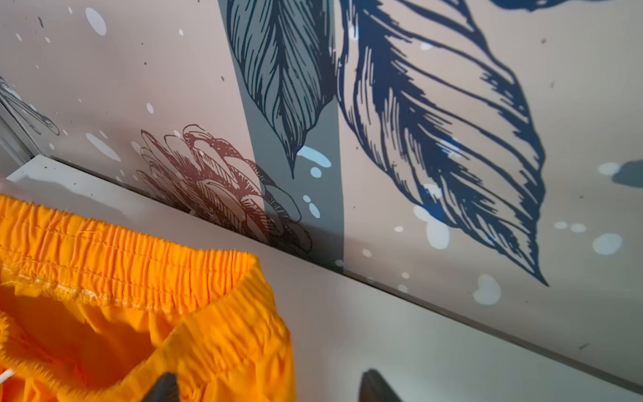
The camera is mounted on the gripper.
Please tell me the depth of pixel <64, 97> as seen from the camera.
368 millimeters
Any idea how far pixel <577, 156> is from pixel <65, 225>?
294 millimeters
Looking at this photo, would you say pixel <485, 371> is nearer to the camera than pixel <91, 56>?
yes
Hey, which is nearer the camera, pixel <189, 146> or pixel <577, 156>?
pixel <577, 156>
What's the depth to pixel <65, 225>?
180 millimeters
